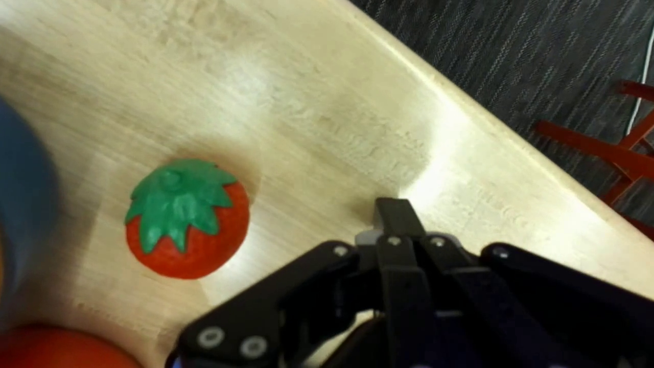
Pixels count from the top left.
What would you say the width of the strawberry toy is, in centimetres? Round it. Say it as you would aloud.
four centimetres
